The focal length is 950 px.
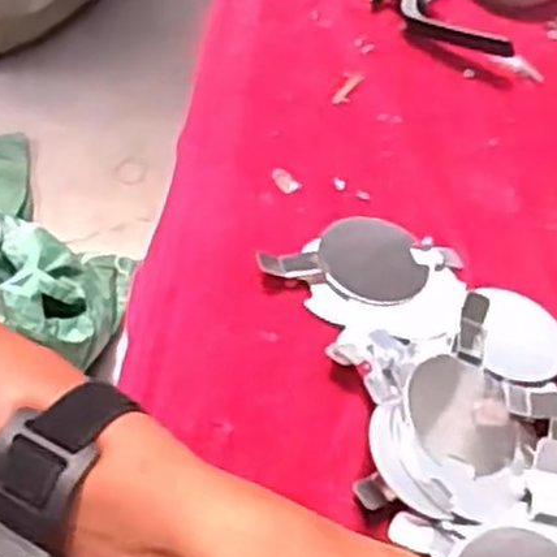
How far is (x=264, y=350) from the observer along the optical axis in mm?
463

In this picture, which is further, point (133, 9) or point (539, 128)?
point (133, 9)

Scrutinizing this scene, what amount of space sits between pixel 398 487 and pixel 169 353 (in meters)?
0.122

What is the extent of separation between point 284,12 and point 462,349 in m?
0.259

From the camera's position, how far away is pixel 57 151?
1.509 meters

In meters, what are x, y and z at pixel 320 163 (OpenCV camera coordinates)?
(0.023, -0.064, 0.535)

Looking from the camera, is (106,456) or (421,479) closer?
(106,456)

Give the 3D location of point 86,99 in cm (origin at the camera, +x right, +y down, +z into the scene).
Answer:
(-33.0, -30.8, 159.7)

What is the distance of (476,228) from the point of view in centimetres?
52.3

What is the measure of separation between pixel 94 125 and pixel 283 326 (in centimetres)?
116.7

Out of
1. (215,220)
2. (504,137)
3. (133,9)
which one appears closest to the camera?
(215,220)

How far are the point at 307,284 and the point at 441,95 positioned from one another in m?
0.171

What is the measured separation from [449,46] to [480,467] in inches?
11.06

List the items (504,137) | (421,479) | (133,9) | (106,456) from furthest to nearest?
1. (133,9)
2. (504,137)
3. (421,479)
4. (106,456)

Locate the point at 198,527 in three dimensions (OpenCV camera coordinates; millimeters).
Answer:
(-26, 80, 309)

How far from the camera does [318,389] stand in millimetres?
453

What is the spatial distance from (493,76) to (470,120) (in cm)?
4.3

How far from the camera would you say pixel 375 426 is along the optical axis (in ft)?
1.414

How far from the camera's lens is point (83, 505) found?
0.318 metres

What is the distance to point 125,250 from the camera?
1384 mm

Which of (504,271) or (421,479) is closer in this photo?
(421,479)

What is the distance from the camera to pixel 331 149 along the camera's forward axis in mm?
543

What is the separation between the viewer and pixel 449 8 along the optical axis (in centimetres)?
62.6
